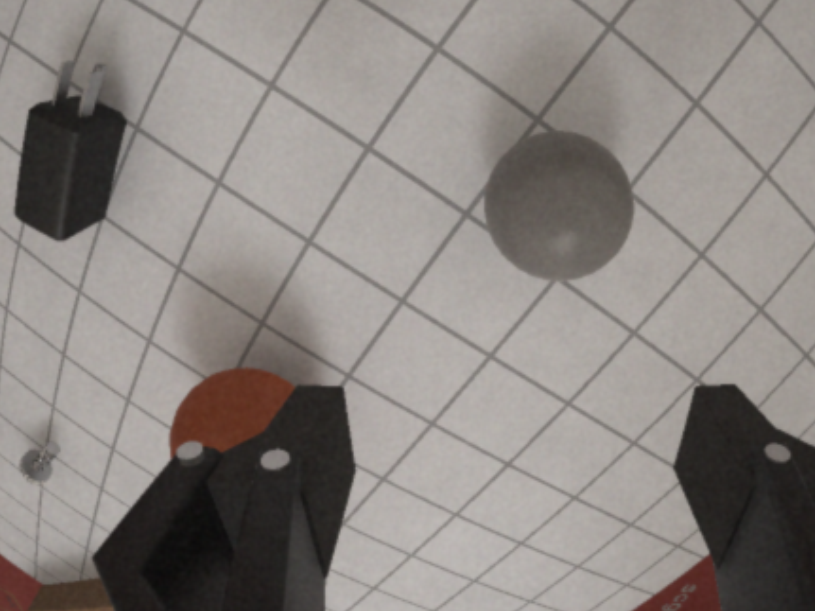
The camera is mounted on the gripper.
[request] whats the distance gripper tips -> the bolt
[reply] 10.3 inches
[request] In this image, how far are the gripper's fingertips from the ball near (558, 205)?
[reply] 2.2 inches
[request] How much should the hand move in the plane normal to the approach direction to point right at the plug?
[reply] 5.3 inches to the left, 2.1 inches up
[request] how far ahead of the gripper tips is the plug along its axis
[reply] 2.0 inches
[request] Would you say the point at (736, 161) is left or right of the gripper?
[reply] right
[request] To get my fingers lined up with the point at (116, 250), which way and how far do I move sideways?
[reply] 5.7 inches to the left
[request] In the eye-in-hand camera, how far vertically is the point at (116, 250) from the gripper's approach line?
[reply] 0.5 inches up
